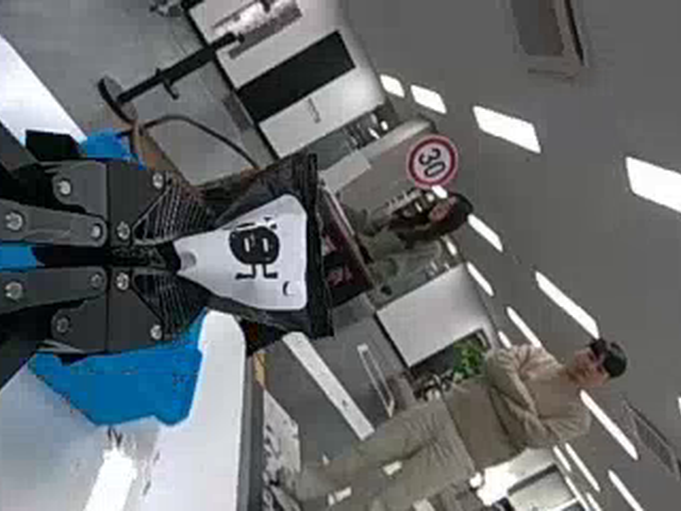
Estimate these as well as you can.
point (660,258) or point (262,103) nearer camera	point (660,258)
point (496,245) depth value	6.13 metres
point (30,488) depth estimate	0.34 metres
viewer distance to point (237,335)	0.85 metres
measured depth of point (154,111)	3.56 metres
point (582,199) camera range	3.62 metres
